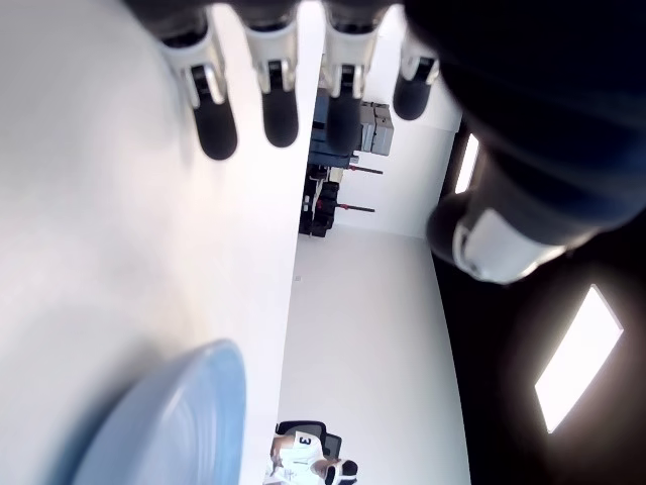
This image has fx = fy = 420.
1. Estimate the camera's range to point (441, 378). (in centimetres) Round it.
Its depth is about 394 cm.
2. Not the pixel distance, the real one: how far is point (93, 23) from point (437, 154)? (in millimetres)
Somewhere around 5201 mm.
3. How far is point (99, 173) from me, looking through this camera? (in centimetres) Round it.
The camera is 9 cm from point (99, 173).
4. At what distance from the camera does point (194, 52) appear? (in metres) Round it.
The depth is 0.09 m.
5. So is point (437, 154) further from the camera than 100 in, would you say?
Yes
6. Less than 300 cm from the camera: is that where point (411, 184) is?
No
